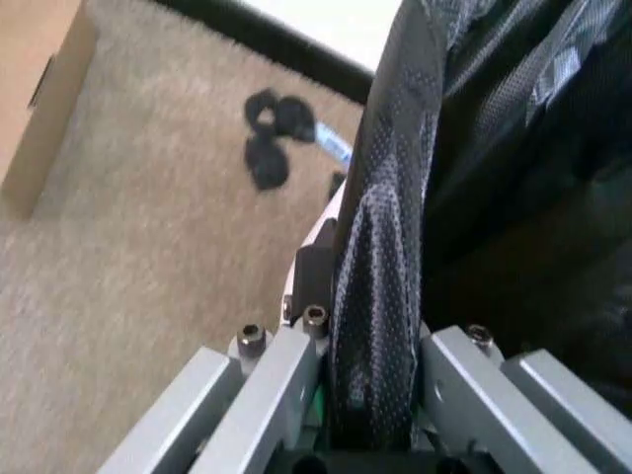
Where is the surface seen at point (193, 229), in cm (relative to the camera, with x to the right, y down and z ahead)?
(-14.6, -0.9, 38.4)

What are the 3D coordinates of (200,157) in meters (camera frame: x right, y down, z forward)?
(-0.146, -0.079, 0.410)

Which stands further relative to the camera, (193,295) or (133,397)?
(193,295)

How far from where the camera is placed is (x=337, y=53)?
0.49m

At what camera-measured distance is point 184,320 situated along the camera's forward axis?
1.163 feet

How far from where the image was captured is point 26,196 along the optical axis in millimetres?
304

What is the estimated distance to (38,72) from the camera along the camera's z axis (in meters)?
0.30

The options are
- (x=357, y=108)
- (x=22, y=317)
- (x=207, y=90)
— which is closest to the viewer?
(x=22, y=317)

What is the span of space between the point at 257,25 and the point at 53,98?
0.26m

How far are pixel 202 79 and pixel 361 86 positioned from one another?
9.70 inches

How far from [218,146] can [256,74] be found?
113mm

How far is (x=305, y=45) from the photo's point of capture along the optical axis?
0.47 metres

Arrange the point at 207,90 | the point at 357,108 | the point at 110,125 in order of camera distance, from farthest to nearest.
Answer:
the point at 357,108
the point at 207,90
the point at 110,125

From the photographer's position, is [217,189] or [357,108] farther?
[357,108]

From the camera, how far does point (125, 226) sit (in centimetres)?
35.4

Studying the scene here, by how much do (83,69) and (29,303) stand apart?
205mm

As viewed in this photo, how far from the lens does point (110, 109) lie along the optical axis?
37.8 cm

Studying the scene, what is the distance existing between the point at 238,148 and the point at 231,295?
0.500 ft

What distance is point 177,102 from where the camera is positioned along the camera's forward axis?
1.361 ft

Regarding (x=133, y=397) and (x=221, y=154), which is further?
(x=221, y=154)

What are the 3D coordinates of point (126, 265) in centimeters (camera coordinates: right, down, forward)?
(-20.4, 2.1, 34.5)

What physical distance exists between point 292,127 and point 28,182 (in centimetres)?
31.0

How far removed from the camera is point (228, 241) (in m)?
0.40
